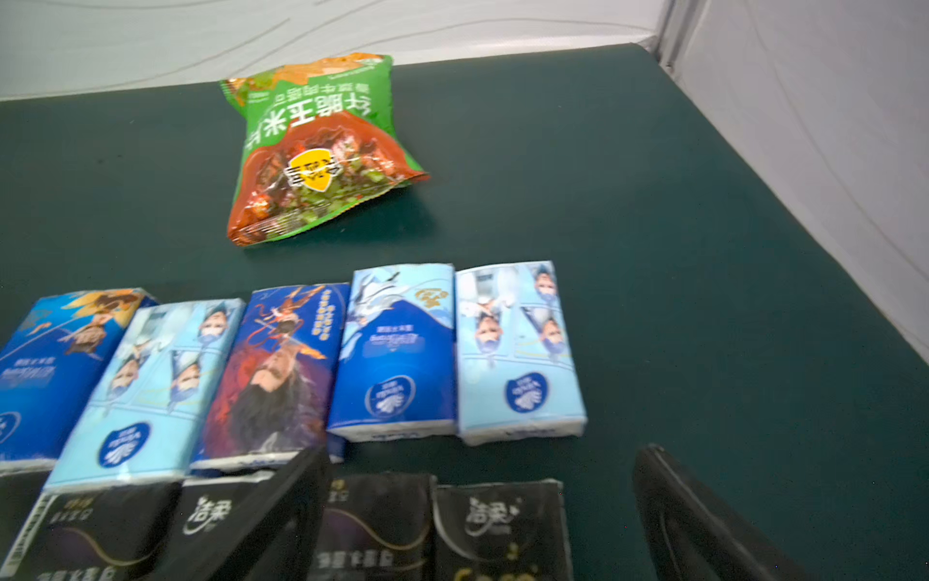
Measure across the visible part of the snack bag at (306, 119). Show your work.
Real size: about 11.7 cm
Edges: (293, 65), (330, 218)
Size in the image = sqrt((330 - 293)^2 + (218 - 65)^2) = 157 px
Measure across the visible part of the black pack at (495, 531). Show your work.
Real size: about 4.6 cm
Edges: (436, 533), (566, 530)
Size in the image = sqrt((566 - 436)^2 + (533 - 530)^2) = 130 px
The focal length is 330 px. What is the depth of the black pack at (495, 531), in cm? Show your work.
Distance from the camera = focal length * real size / size in the image = 330 * 4.6 / 130 = 11.7 cm
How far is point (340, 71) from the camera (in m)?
0.24
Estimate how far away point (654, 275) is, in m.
0.20
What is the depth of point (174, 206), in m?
0.24
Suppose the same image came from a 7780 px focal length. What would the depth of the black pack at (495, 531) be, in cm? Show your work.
Distance from the camera = focal length * real size / size in the image = 7780 * 4.6 / 130 = 275.3 cm
